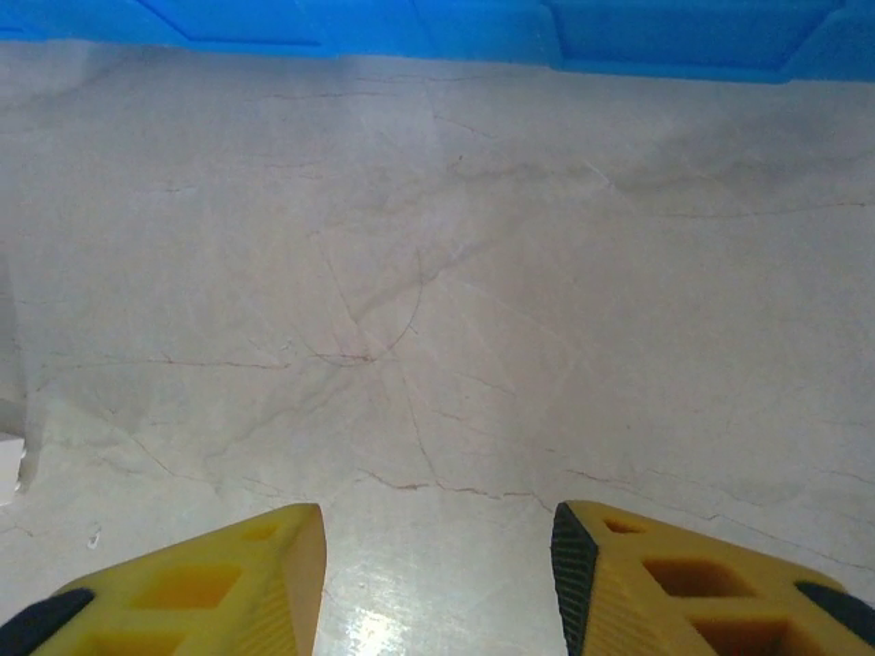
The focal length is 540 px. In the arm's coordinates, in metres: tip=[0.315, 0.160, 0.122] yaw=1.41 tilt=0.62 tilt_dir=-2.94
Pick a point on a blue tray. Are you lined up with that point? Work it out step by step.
Blue tray: at (715, 40)
Spot straight below the gripper: (511, 457)
Error right in the picture ≈ 0.067 m
Error up in the picture ≈ 0.122 m
Picture right, in the arm's axes = (cos(yaw), sin(yaw)) = (cos(1.41), sin(1.41)) = (0.160, 0.987)
Picture up, in the arm's axes = (-sin(yaw), cos(yaw)) = (-0.987, 0.160)
Move = error right × picture right + error up × picture up = 0.067 × (0.160, 0.987) + 0.122 × (-0.987, 0.160) = (-0.110, 0.086) m
Goal = tip + move = (0.315, 0.160) + (-0.110, 0.086) = (0.205, 0.246) m
Length of the move = √((-0.110)² + 0.086²) = 0.140 m
Lined up (within 0.02 m)? 0.140 ≥ 0.02, so no
